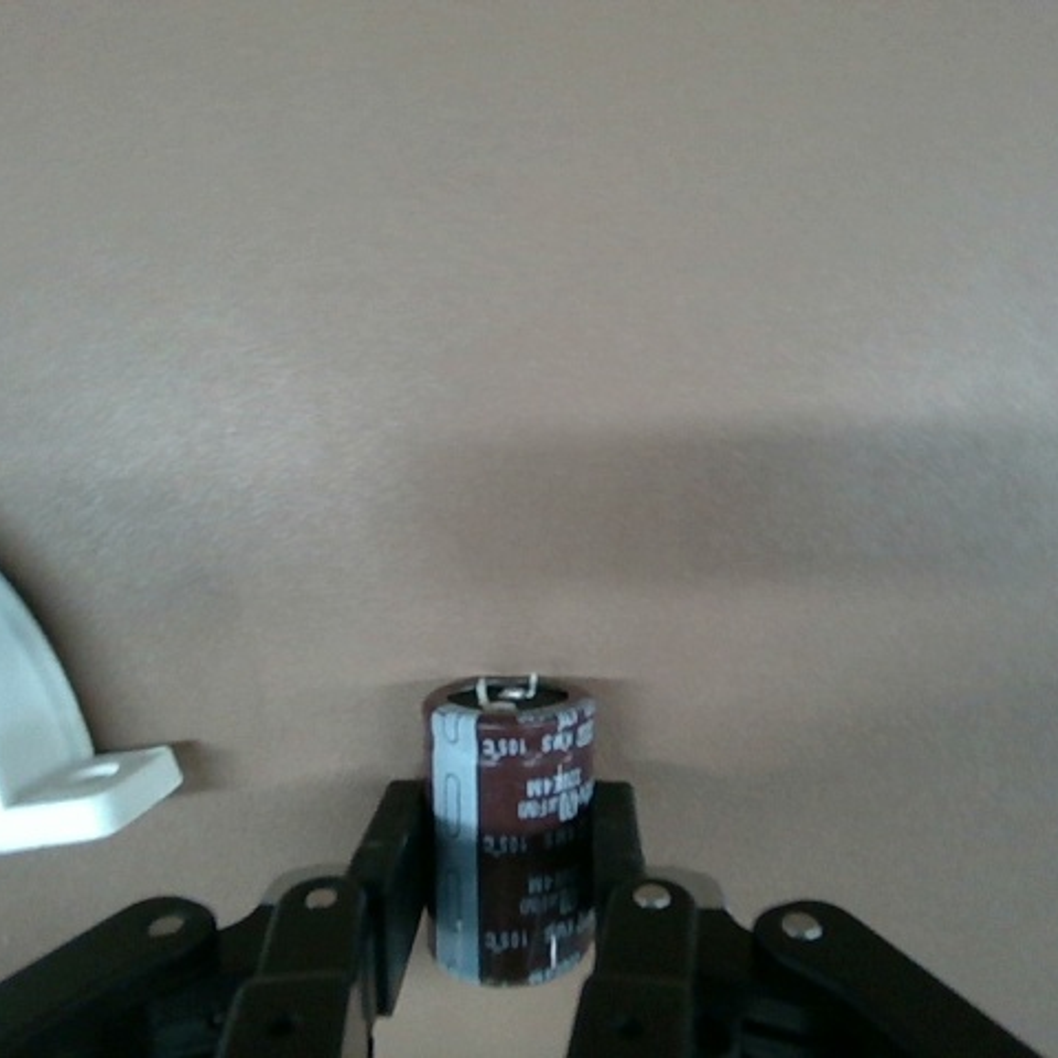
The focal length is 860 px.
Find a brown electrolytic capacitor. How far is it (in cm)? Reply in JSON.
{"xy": [512, 816], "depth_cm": 13.8}
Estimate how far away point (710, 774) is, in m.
0.17
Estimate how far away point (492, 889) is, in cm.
13.9
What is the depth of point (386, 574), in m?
0.16
